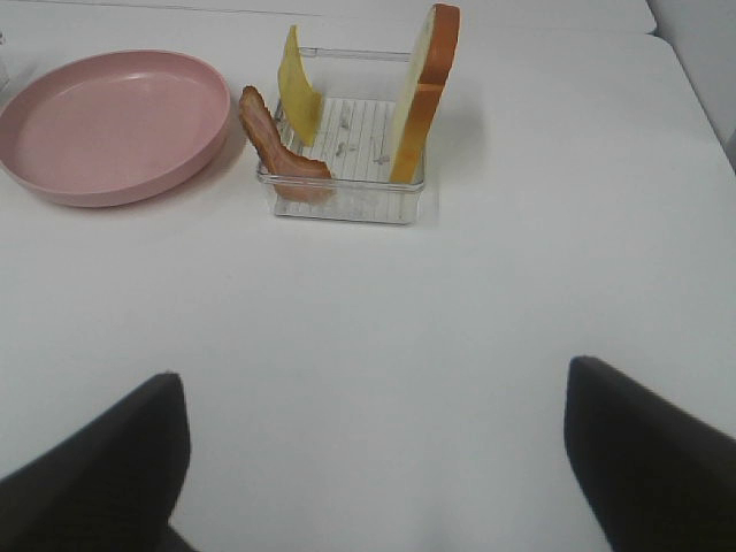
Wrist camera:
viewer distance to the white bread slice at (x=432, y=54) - 41.8 centimeters
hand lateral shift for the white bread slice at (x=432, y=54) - 5.4 centimeters right
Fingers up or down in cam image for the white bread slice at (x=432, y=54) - Up
